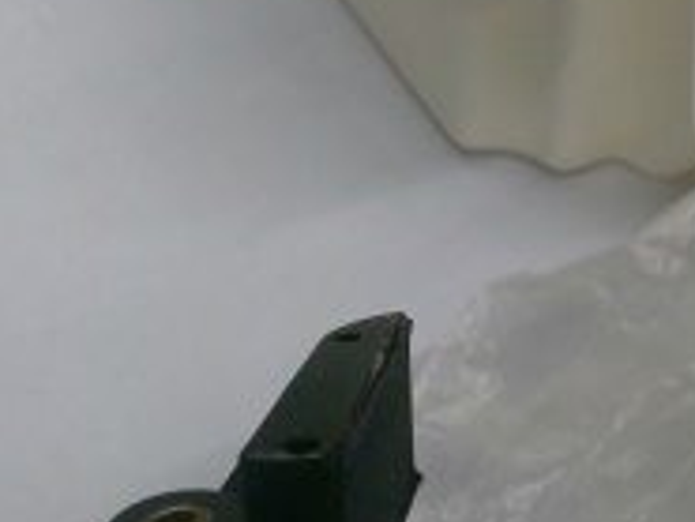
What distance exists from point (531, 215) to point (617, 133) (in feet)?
0.078

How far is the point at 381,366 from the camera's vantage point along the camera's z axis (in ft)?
0.289

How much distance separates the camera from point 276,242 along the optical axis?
0.166 m

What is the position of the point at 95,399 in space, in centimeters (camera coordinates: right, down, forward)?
(-4.1, 2.4, 14.8)

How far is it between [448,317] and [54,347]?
0.227ft

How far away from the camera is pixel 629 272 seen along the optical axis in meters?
0.148

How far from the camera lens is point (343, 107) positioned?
0.189m

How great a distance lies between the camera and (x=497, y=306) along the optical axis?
0.150m

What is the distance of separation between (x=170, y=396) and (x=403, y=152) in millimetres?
70

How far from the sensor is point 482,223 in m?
0.164

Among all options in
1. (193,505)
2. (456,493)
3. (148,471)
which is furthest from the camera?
(148,471)

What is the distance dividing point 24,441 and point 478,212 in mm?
90

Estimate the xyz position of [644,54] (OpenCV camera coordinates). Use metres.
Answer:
(0.050, -0.036, 0.135)

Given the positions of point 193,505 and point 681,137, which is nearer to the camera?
point 193,505

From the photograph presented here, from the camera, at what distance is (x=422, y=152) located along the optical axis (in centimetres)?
17.8

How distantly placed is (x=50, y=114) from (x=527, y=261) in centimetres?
10.8

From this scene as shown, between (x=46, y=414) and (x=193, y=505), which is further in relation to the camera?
(x=46, y=414)

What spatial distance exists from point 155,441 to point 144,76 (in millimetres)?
93

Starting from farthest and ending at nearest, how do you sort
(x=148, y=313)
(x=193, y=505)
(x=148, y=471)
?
(x=148, y=313) → (x=148, y=471) → (x=193, y=505)

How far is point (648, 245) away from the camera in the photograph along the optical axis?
15.3 cm

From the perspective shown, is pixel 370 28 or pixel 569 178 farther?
pixel 370 28

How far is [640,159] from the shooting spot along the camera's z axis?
6.41 inches

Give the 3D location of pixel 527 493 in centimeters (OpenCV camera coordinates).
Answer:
(2.5, 3.2, 10.9)
